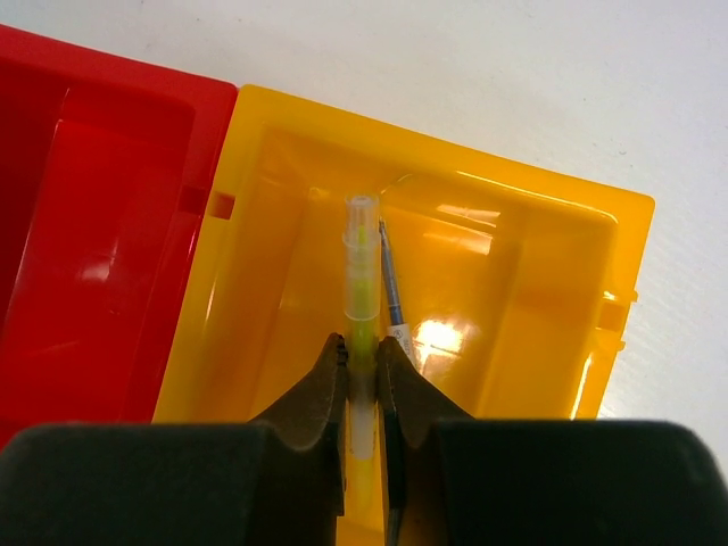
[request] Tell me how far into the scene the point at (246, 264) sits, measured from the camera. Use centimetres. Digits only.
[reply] 13.4
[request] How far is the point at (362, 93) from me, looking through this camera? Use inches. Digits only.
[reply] 7.9
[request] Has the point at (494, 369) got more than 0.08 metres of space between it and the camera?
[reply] Yes
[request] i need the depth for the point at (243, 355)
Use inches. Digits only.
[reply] 6.2
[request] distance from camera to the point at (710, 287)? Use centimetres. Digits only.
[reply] 19.6
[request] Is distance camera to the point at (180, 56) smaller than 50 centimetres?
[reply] Yes
